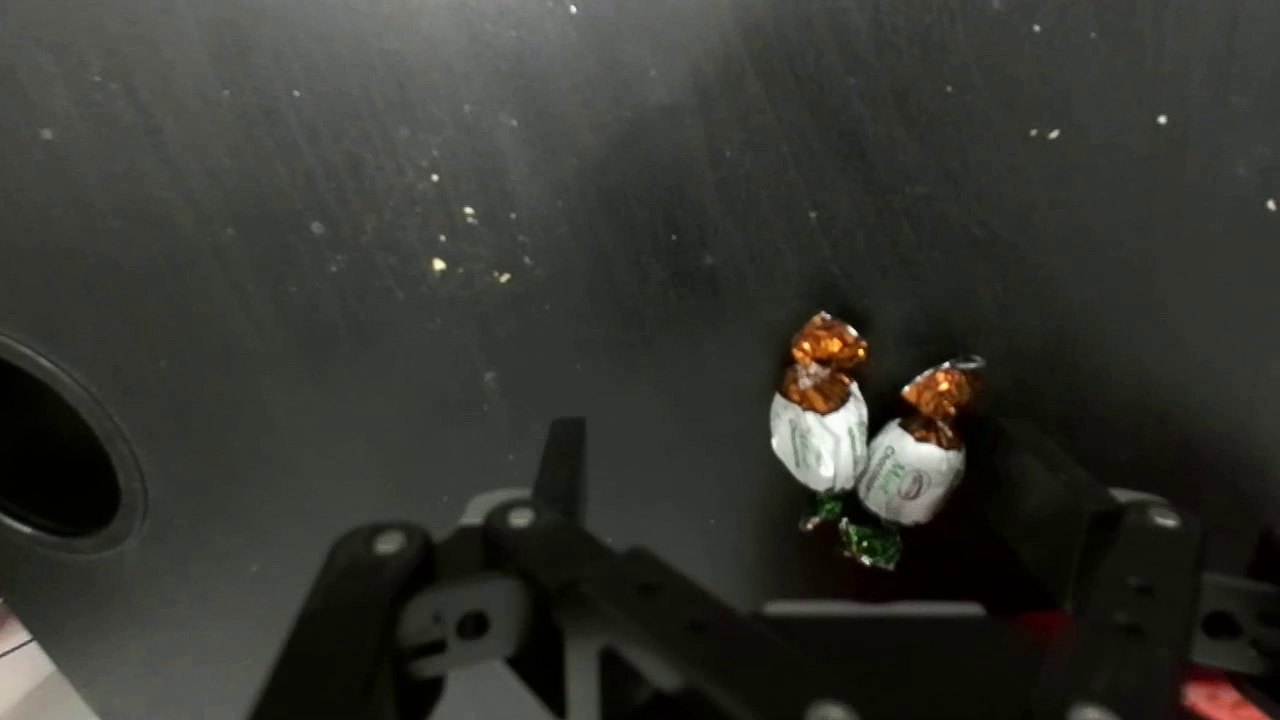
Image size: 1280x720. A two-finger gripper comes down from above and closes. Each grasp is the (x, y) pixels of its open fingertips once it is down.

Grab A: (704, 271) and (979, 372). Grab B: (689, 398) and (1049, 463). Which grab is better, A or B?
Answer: B

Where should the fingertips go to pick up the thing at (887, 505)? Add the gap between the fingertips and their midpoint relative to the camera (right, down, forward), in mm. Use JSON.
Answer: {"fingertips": [[718, 400], [990, 495]], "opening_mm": 67, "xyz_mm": [49, 20, 172]}

